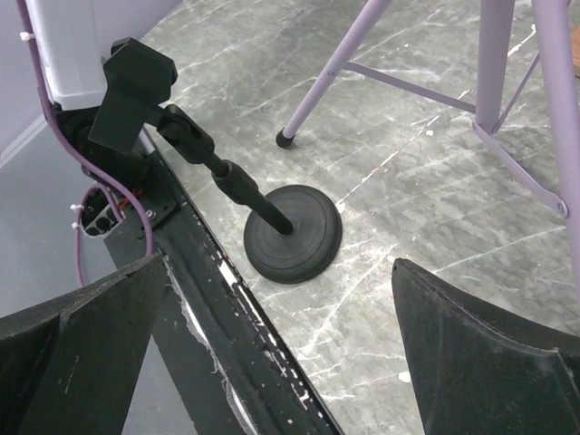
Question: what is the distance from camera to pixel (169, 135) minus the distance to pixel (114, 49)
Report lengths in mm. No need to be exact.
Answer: 46

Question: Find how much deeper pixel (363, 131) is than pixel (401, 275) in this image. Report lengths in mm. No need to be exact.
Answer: 308

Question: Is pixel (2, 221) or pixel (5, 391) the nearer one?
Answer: pixel (5, 391)

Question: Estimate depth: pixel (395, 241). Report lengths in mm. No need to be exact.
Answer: 385

